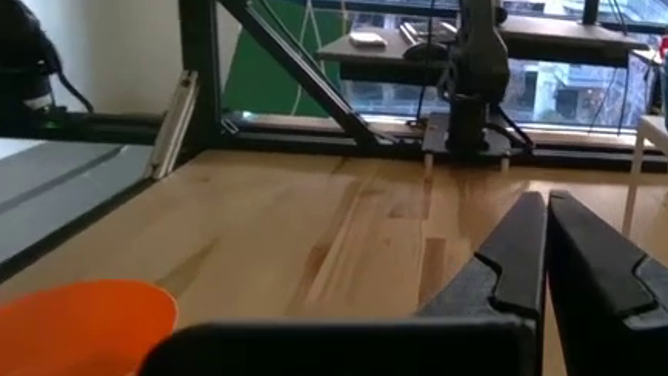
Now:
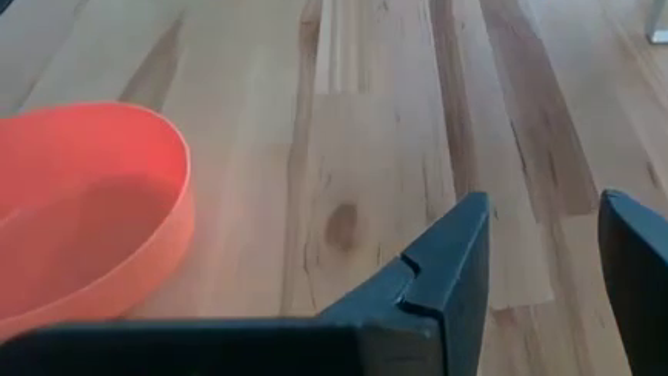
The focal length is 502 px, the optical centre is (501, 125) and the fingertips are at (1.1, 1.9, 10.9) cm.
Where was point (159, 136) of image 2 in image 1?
[156, 308]
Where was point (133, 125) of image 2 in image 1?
[139, 298]
